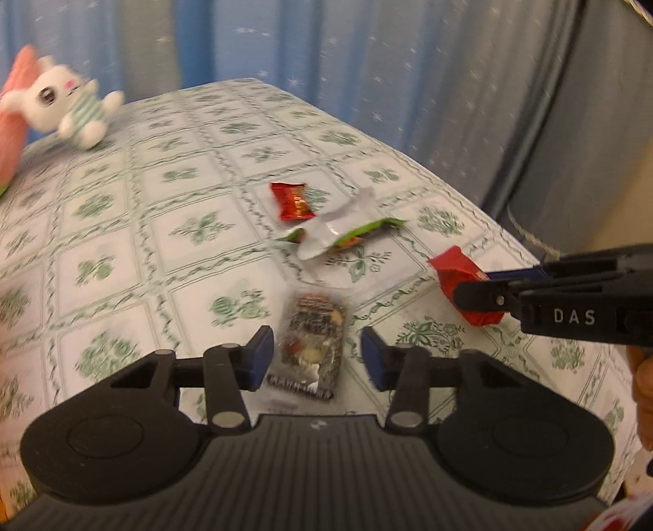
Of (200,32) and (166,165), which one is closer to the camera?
(166,165)

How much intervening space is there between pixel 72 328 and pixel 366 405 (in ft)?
0.688

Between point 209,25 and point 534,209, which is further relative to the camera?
point 534,209

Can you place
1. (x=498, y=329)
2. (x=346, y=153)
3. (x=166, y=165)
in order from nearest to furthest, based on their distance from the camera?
(x=498, y=329), (x=166, y=165), (x=346, y=153)

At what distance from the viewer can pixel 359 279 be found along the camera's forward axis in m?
0.224

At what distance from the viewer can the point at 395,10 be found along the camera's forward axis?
1.792 ft

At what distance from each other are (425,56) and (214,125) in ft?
2.091

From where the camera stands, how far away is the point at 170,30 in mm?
417

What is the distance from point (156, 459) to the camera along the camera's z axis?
0.043 m

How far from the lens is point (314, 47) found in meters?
0.632

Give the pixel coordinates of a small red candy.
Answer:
(292, 200)

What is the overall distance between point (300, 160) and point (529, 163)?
1.023m

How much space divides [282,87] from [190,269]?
66.0cm

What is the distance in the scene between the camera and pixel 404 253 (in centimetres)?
24.8

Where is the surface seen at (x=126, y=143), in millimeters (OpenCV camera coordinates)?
(-266, -159, 341)

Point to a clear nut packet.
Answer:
[312, 347]

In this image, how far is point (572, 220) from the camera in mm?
802

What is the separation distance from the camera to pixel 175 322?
0.183m

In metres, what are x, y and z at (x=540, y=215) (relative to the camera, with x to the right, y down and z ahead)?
(0.798, -0.153, 0.869)
